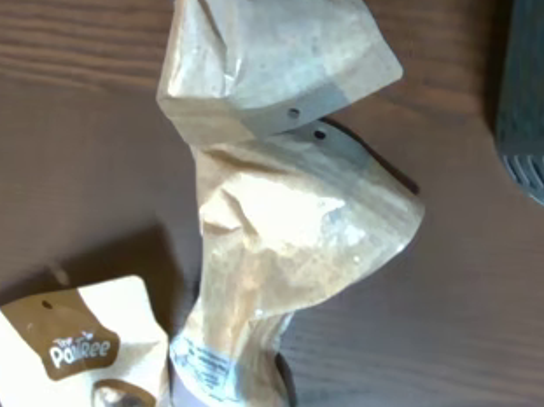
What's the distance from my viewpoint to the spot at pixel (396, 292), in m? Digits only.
0.383
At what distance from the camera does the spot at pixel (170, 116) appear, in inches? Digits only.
12.8
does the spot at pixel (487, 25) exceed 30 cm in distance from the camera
yes
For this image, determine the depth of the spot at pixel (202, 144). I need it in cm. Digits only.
33.0
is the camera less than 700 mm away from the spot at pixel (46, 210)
yes
